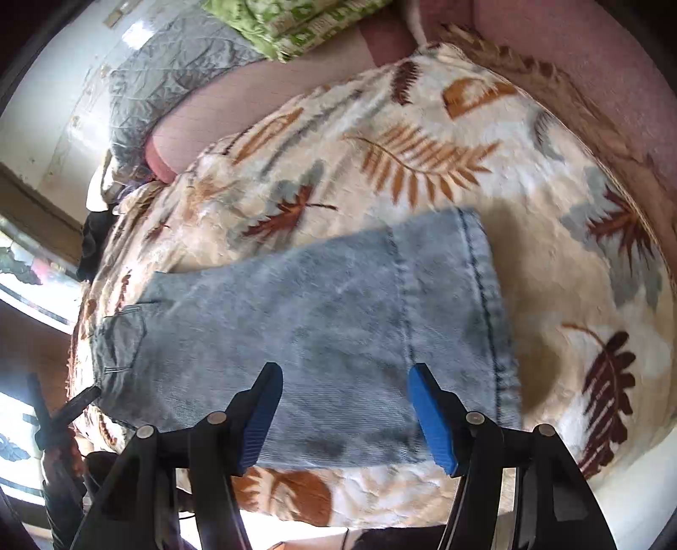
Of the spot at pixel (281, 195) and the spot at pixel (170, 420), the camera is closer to the spot at pixel (170, 420).
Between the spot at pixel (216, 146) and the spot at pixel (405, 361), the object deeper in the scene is the spot at pixel (216, 146).
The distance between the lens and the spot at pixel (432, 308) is 15.9 cm.
